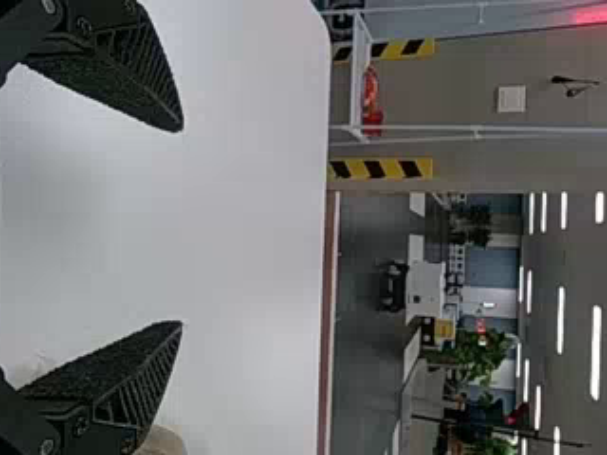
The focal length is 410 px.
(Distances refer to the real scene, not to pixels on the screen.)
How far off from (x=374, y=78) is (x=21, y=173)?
1936 mm

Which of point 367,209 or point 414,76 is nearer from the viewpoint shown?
point 414,76

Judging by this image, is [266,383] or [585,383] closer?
[266,383]

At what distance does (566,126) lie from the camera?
1.78 m

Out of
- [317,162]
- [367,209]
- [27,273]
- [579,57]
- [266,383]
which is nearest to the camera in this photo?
[27,273]

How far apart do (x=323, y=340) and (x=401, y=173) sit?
1465mm

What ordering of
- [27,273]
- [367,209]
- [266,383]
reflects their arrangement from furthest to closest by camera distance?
[367,209]
[266,383]
[27,273]

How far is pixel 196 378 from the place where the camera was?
0.36 meters

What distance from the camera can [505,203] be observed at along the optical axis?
1032.7cm

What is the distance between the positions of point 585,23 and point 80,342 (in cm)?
232.9

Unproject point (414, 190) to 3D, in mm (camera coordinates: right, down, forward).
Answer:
(719, -239, 2599)

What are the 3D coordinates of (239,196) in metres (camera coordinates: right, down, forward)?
(-0.061, -0.031, 0.412)

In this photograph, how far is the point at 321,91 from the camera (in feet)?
1.98

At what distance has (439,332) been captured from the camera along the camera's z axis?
8.38 m

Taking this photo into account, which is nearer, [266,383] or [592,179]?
[266,383]

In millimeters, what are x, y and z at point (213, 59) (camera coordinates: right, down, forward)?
(-78, -147, 366)

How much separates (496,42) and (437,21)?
314mm

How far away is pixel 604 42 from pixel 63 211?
2.28 m

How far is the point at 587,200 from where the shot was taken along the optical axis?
6195 mm

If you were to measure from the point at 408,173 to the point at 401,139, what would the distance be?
7.14 inches

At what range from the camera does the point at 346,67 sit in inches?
87.41

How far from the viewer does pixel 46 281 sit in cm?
24.2

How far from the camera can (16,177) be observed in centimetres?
22.8
